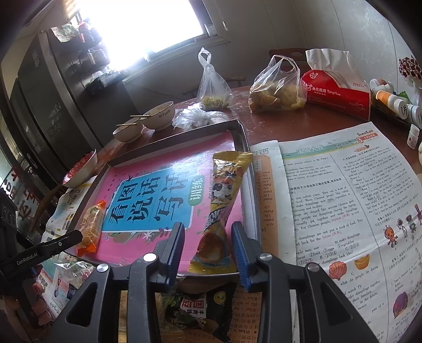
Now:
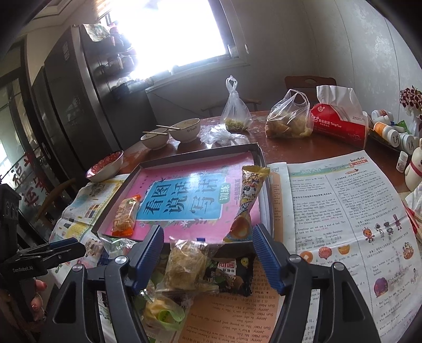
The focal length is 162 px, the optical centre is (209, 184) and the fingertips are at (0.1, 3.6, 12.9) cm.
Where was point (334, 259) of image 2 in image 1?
[350, 278]
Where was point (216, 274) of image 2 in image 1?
[181, 314]
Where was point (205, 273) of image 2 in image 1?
[166, 313]
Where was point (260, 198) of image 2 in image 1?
[243, 193]
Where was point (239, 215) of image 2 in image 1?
[207, 230]
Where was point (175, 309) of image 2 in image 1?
out of view
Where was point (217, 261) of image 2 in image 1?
[182, 295]
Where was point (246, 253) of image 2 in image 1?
[223, 283]
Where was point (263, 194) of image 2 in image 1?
[248, 186]
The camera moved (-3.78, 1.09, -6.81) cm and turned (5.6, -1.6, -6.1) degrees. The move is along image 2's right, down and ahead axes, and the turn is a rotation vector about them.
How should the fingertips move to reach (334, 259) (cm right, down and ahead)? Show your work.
Match in image 1: (350, 278)
Lens distortion: too large to triangulate
Depth by eye ≈ 13.8 cm
Right of the camera ≈ 15.4 cm
Down from the camera ≈ 9.1 cm
From the fingertips = (right, down, depth) - fingertips = (15.4, 9.1, 13.8) - (0.1, 3.6, 12.9) = (15.3, 5.5, 0.9) cm
Between the fingers? no
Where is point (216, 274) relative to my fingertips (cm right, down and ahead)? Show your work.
Match in image 1: (181, 314)
Lens distortion: too large to triangulate
Depth by eye ≈ 15.3 cm
Right of the camera ≈ 0.8 cm
Down from the camera ≈ 9.5 cm
From the fingertips = (right, down, depth) - fingertips = (0.8, 9.5, 15.3) - (0.1, 3.6, 12.9) = (0.7, 5.9, 2.4) cm
Between the fingers? no
